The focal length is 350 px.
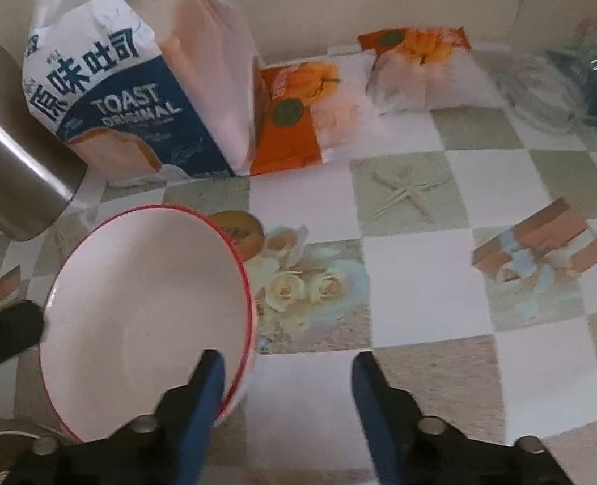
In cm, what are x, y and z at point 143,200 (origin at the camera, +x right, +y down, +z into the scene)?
(-11.5, -3.3, 24.1)

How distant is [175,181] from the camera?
240 mm

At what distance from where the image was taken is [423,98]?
0.222m

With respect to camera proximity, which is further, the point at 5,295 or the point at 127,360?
the point at 5,295

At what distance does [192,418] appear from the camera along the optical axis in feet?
0.255

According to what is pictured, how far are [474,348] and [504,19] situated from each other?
0.309 metres

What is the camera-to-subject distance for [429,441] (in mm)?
68

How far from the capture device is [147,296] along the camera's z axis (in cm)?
18.8

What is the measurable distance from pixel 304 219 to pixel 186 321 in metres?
0.091

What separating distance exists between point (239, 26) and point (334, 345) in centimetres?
19.8

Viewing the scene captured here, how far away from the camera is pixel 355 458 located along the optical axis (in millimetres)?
143

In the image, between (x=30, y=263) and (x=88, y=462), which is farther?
(x=30, y=263)

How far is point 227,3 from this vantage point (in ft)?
0.574

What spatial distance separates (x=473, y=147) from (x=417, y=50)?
8.0 cm

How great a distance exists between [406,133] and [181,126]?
148mm

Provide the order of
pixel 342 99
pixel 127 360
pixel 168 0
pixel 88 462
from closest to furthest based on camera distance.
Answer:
pixel 88 462 → pixel 168 0 → pixel 127 360 → pixel 342 99

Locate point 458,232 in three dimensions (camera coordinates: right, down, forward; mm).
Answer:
(93, -7, 187)

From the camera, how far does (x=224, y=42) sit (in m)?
0.174

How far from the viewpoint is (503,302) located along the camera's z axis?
164 mm

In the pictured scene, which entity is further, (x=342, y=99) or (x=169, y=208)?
(x=342, y=99)

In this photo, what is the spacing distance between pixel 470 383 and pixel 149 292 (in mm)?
182

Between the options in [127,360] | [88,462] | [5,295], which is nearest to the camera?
[88,462]

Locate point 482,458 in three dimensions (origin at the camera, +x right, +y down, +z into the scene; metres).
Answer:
(0.046, 0.052, 0.064)
